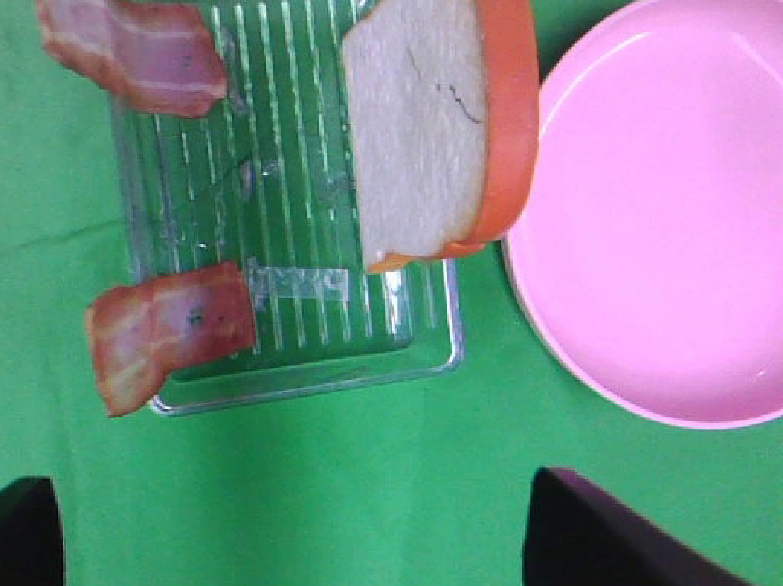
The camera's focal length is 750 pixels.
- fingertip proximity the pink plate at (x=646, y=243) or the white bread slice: the white bread slice
